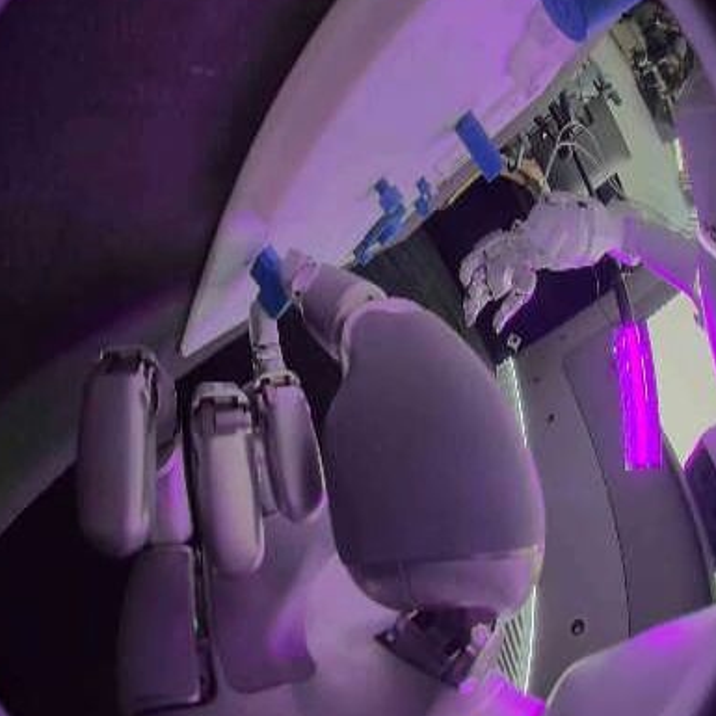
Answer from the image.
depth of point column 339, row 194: 115mm.
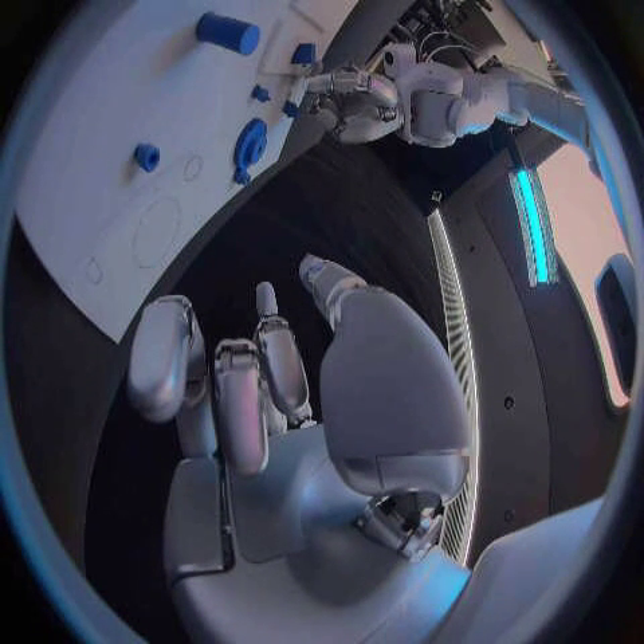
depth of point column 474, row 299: 1201mm.
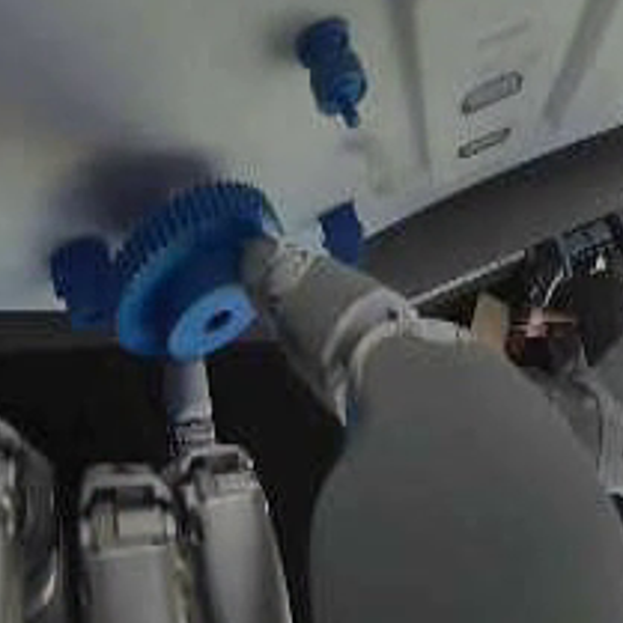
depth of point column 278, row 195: 171mm.
